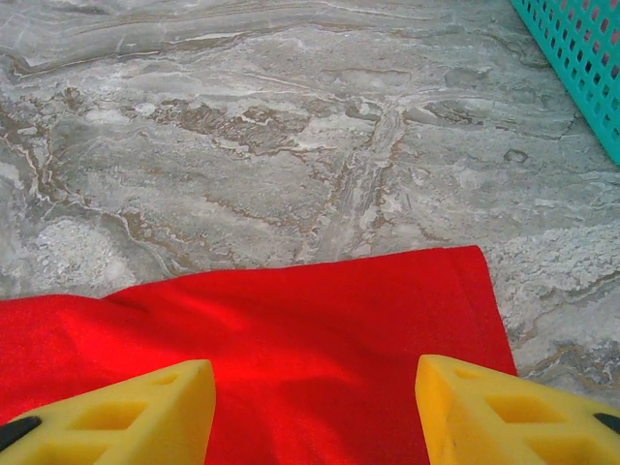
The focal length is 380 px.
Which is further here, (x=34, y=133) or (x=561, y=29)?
(x=34, y=133)

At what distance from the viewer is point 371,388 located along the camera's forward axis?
17.1 cm

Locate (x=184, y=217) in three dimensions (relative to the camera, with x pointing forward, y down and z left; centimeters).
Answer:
(23.8, -1.0, 8.0)

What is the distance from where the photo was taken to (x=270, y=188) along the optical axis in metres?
0.243

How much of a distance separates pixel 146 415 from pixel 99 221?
0.693ft

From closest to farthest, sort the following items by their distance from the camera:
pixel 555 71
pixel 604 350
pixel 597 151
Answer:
1. pixel 604 350
2. pixel 597 151
3. pixel 555 71

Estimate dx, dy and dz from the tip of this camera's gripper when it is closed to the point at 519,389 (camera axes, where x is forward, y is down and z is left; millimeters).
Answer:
(-22, -6, -39)

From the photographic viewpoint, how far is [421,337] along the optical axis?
183 millimetres

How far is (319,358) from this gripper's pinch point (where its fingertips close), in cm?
9.0

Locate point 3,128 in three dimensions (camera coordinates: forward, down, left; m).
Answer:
(0.294, -0.082, 0.242)

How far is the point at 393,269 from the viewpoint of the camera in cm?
20.3

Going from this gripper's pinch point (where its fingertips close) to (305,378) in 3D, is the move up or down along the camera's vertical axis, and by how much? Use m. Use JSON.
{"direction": "down", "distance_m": 0.032}

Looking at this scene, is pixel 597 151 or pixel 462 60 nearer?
pixel 597 151

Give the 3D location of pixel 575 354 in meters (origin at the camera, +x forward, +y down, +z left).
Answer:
(0.179, 0.058, -0.126)

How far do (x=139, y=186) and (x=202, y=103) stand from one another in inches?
3.24

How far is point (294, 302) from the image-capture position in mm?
192

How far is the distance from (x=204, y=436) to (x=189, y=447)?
0.011 meters

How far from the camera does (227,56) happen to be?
312 mm

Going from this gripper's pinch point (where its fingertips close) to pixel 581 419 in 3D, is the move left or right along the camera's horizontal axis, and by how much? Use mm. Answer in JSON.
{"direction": "right", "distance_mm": 43}

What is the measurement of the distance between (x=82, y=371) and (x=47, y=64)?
0.285 metres

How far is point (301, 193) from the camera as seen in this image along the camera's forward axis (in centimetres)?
23.9

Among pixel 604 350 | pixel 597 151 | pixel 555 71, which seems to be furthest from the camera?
pixel 555 71

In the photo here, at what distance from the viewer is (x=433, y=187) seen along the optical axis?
0.232 meters

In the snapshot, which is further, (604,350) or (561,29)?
(561,29)

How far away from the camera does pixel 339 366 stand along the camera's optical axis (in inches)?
6.99

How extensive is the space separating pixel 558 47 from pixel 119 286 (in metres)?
0.319

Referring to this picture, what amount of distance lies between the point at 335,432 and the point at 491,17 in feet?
1.073
